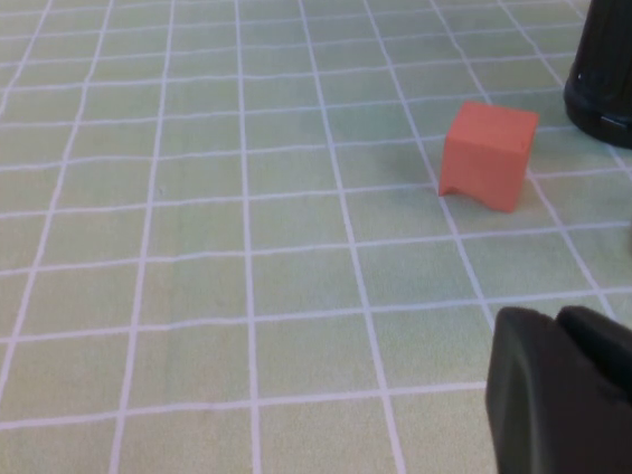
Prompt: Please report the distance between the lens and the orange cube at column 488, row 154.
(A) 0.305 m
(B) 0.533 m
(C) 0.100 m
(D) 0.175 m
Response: (A) 0.305 m

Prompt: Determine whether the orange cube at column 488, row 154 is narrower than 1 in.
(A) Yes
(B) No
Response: (B) No

